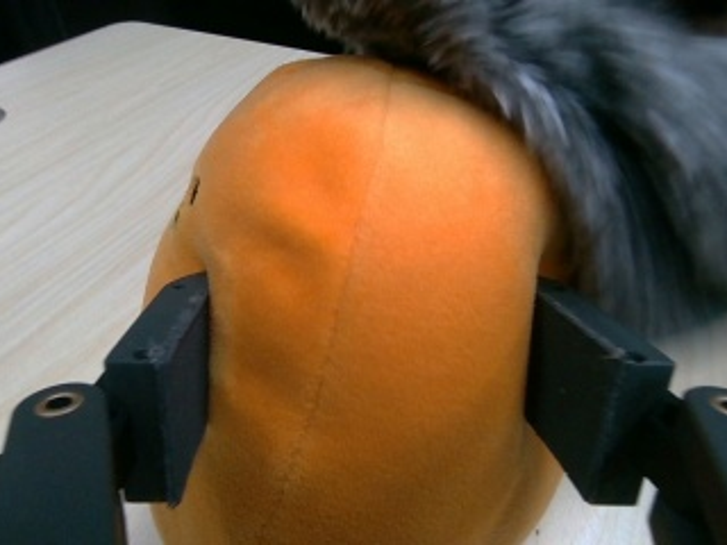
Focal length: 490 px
When point (435, 228) and point (675, 166) are compared by distance to the camera, the closer is point (435, 228).
In camera coordinates, point (541, 187) has a depth of 86 mm.
Point (573, 396) appears at a camera distance of 77 mm.
